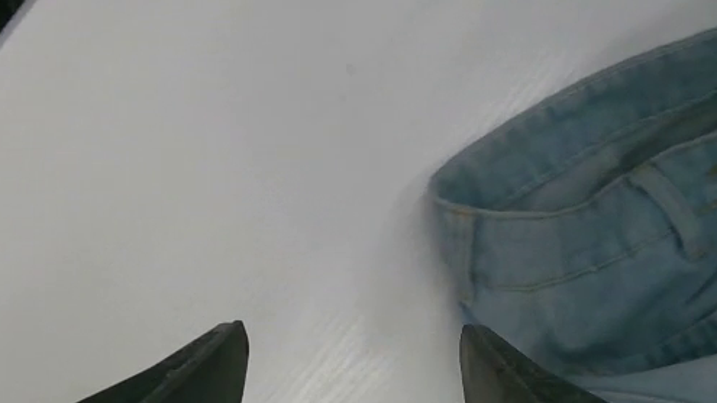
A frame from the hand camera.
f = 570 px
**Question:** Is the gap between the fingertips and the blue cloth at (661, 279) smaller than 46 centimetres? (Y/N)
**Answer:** Y

